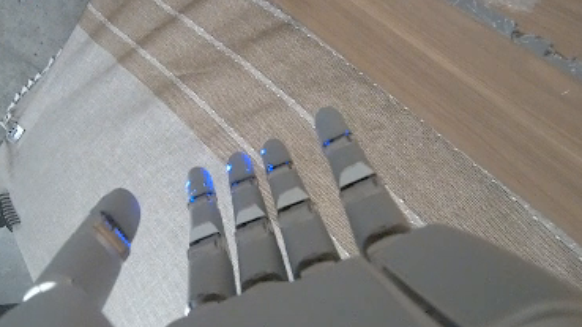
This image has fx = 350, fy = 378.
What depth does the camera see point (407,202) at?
0.570 meters
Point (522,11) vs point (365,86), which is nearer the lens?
point (522,11)
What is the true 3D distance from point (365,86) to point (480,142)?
0.202 meters
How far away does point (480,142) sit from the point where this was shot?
0.487 meters
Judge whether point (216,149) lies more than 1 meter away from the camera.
no
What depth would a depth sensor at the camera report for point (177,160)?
0.709 meters
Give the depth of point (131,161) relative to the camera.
0.746 meters
